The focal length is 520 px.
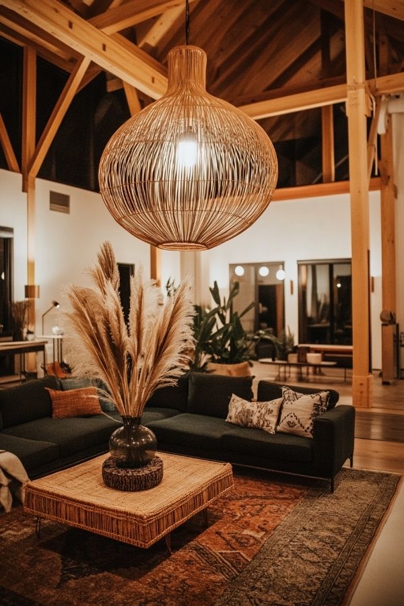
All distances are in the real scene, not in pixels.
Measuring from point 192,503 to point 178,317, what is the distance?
123 centimetres

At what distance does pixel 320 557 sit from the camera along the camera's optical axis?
281 cm

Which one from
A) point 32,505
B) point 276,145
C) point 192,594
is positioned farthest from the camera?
point 276,145

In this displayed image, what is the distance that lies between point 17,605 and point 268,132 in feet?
34.8

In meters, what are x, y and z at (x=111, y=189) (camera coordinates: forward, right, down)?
(2.18, -0.38, -0.47)

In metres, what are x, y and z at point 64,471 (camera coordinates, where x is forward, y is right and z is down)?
(3.30, -0.87, 1.06)

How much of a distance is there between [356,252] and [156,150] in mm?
4814

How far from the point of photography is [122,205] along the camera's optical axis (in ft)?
7.13

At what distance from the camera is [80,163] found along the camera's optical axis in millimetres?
9625

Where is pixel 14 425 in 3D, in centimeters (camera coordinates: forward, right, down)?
(439, -157, 103)

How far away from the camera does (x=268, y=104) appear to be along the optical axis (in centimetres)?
819

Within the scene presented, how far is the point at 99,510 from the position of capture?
2789 millimetres

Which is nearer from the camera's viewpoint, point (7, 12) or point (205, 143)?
point (205, 143)

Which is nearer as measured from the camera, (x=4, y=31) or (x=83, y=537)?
(x=83, y=537)

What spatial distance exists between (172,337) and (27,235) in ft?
22.0

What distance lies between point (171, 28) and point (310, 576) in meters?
8.26

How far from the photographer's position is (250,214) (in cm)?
223

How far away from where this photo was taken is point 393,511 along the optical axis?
3439 mm

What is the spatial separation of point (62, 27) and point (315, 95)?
3725mm

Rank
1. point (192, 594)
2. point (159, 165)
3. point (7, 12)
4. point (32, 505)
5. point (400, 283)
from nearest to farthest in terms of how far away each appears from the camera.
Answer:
point (159, 165), point (192, 594), point (32, 505), point (7, 12), point (400, 283)

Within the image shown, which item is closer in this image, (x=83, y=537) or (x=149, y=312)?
(x=149, y=312)

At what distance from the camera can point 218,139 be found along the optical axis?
2109mm

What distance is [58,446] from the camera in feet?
12.9
